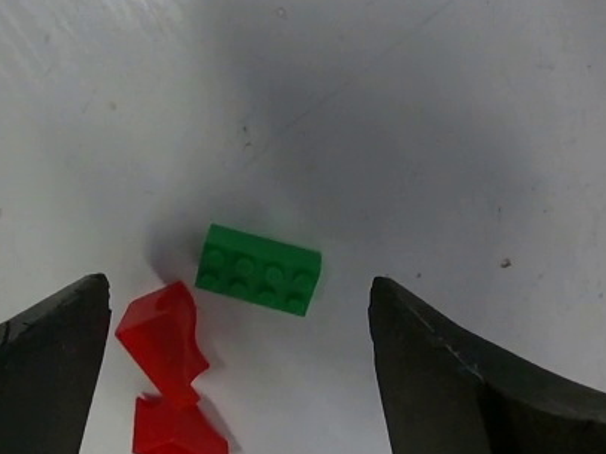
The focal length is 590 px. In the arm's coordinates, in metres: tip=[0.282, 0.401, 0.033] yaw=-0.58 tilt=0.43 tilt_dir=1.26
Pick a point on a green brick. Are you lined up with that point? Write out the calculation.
Green brick: at (259, 270)
Spot straight below the gripper: (241, 272)
Error right in the picture ≈ 0.004 m
Error up in the picture ≈ 0.001 m
Picture right, in the arm's axes = (cos(yaw), sin(yaw)) = (cos(-0.58), sin(-0.58)) = (0.836, -0.548)
Picture up, in the arm's axes = (-sin(yaw), cos(yaw)) = (0.548, 0.836)
Move = error right × picture right + error up × picture up = 0.004 × (0.836, -0.548) + 0.001 × (0.548, 0.836) = (0.004, -0.001) m
New position = tip + move = (0.282, 0.401) + (0.004, -0.001) = (0.286, 0.400) m
Length of the move = √(0.004² + (-0.001)²) = 0.004 m
Lined up (within 0.02 m)? 0.004 < 0.02, so yes
